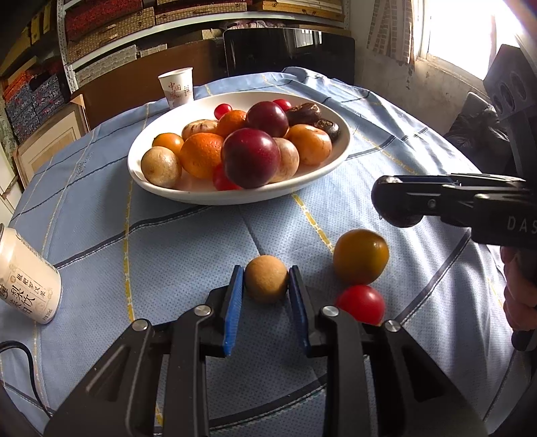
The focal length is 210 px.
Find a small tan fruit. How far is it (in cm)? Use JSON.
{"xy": [266, 283], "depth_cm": 10.9}
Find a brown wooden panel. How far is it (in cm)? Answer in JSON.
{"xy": [134, 77], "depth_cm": 74.7}
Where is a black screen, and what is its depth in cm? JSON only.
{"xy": [288, 50], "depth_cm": 92.6}
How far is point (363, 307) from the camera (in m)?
0.095
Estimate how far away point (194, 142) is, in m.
0.156
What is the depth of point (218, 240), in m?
0.153
